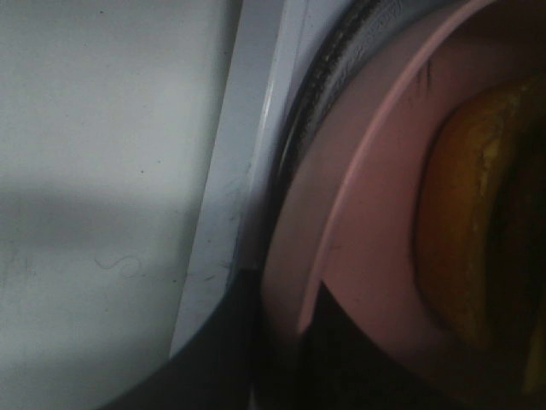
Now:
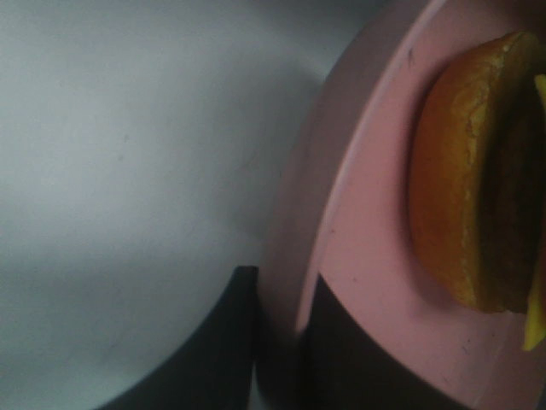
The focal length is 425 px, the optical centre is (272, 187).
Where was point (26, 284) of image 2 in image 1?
out of view
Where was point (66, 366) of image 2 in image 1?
out of view
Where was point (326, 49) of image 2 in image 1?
[134, 78]
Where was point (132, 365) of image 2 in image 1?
out of view
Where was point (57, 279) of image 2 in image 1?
out of view
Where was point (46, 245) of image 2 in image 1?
out of view
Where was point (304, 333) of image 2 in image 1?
on the gripper
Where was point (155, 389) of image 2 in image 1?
on the gripper
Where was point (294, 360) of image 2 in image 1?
on the gripper
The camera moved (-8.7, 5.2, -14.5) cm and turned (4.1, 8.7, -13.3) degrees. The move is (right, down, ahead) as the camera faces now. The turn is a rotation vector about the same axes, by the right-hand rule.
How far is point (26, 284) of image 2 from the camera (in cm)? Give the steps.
Same point in image 1: out of view, so can't triangulate
Depth ~ 18.3 cm
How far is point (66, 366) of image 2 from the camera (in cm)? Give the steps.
Same point in image 1: out of view, so can't triangulate
Depth ~ 20.3 cm
